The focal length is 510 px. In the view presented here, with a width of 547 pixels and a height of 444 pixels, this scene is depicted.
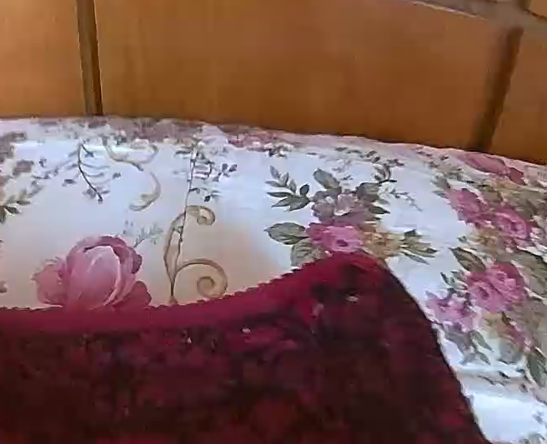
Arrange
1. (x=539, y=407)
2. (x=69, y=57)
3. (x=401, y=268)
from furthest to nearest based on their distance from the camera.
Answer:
(x=69, y=57)
(x=401, y=268)
(x=539, y=407)

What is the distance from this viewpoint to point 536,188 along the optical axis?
422 mm

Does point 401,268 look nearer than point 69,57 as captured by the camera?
Yes

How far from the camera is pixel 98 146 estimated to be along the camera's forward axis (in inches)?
14.24

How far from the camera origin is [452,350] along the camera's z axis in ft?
0.838

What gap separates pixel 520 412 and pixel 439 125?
0.332m

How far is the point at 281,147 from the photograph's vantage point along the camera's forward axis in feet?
1.292

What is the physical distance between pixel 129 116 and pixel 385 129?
0.250 m

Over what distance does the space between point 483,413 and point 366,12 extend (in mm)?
353

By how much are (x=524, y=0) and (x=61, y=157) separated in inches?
17.15

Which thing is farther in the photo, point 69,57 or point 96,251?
point 69,57

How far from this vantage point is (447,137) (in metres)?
0.502

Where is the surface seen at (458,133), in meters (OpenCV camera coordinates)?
(0.191, -0.096, 0.500)

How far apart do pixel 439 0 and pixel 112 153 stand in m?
0.321

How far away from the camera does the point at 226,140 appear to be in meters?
0.396

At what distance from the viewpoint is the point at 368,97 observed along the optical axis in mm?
483

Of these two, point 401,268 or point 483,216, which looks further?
point 483,216

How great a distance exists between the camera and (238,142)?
39.4 cm

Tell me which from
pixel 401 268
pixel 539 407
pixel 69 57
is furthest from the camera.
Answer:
pixel 69 57

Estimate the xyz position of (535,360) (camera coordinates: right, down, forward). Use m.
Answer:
(0.154, 0.071, 0.260)

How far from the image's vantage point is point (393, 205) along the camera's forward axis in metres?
0.348

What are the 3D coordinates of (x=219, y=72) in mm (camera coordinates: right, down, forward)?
(-46, -143, 468)
